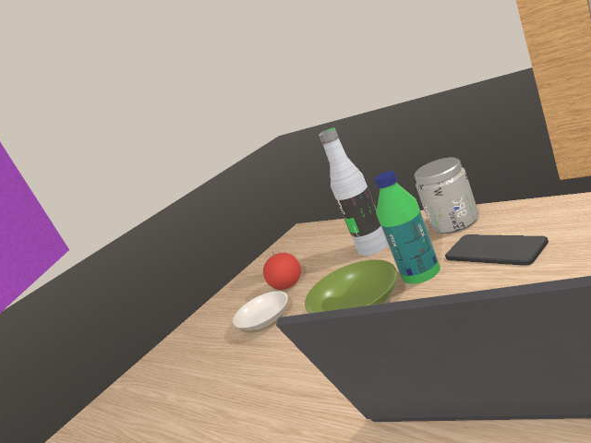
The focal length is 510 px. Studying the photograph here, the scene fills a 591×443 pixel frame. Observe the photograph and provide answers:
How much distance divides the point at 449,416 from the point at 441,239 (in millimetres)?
402

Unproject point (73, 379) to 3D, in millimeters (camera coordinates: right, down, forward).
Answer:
(-1109, 795, 2618)

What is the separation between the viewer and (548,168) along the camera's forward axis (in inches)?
99.88

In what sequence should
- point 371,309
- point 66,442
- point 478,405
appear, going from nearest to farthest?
point 371,309, point 478,405, point 66,442

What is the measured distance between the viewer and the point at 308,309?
29.19 inches

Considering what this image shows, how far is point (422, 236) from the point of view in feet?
2.39

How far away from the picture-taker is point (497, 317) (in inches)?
13.94

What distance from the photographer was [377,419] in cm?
53.1

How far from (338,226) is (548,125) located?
1654 mm

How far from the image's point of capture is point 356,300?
772mm

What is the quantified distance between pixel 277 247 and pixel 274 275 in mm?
244

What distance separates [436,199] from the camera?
82.6 centimetres

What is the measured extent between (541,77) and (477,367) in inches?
84.64

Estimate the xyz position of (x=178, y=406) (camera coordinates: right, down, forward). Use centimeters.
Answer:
(-16.3, 26.0, 72.4)

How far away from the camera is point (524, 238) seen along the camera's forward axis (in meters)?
0.72

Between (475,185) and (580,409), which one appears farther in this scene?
(475,185)
